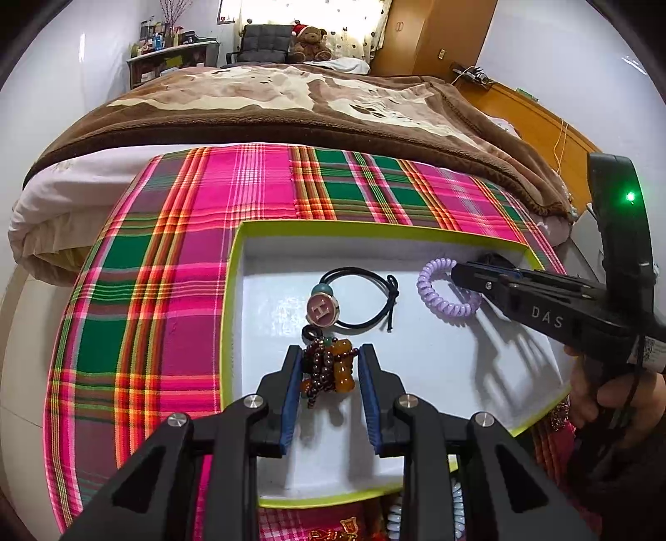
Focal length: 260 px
### Between point (342, 149) and point (536, 193), what's the distance?
1) 139.5 cm
2) 63.5 cm
3) 306.5 cm
4) 673.1 cm
2

### So how far away from us is point (371, 335) in this picture?
1) 22.9 cm
2) 6.9 cm
3) 10.3 cm
4) 15.4 cm
4

### Taking depth into account, what's the distance between point (147, 225) and point (454, 117)?
1) 143.7 cm
2) 74.1 cm
1

### Tell me the distance from the camera to point (180, 406).
1) 10.7 cm
2) 7.6 cm
1

### closer one? point (536, 193) / point (147, 225)
1) point (536, 193)
2) point (147, 225)
2

### So how far away from us is point (327, 234) in this picture?
1) 1.6 cm
2) 7.7 cm
3) 3.5 cm
4) 16.8 cm
4

### please estimate depth for point (454, 117)
1) 24.5 cm
2) 101.2 cm
3) 49.8 cm
2

